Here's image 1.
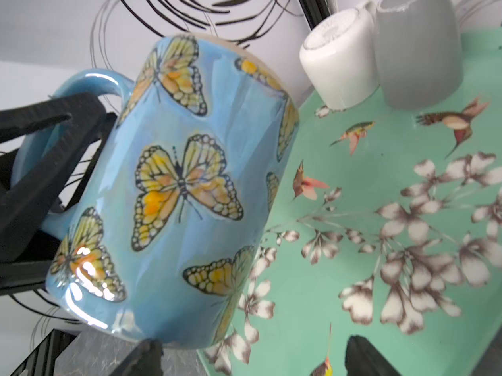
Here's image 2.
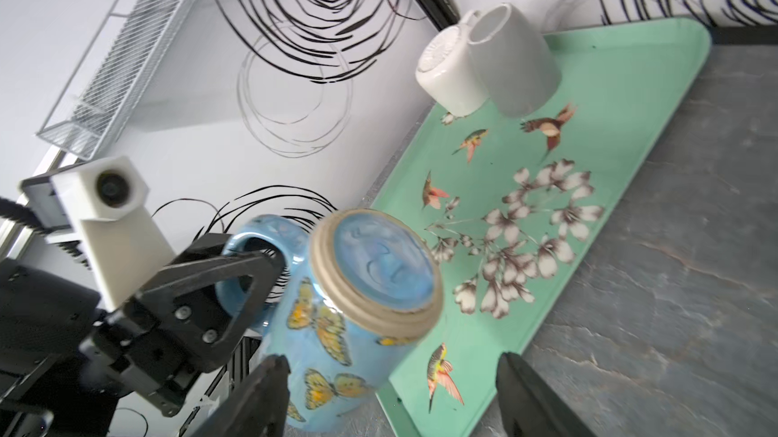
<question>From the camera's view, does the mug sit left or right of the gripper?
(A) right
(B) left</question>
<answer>(A)</answer>
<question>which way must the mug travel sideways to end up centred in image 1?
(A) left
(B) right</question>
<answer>(B)</answer>
